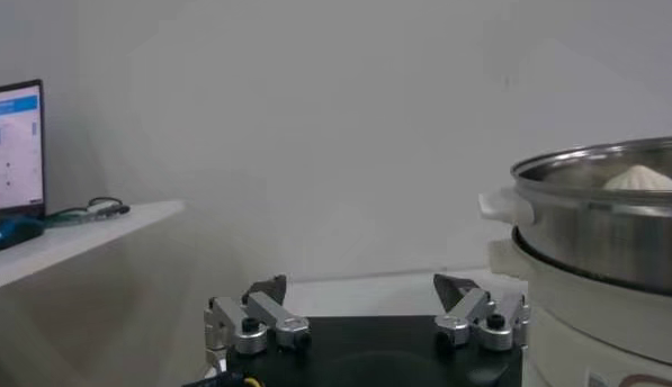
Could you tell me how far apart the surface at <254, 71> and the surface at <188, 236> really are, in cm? approx 36.4 cm
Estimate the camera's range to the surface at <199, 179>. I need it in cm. It's 74.8 cm away.
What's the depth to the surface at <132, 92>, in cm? I'd say 73.8 cm.
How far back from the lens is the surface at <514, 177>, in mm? About 364 mm from the camera.
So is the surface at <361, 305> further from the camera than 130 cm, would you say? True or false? false
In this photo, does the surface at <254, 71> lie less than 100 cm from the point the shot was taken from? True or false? true
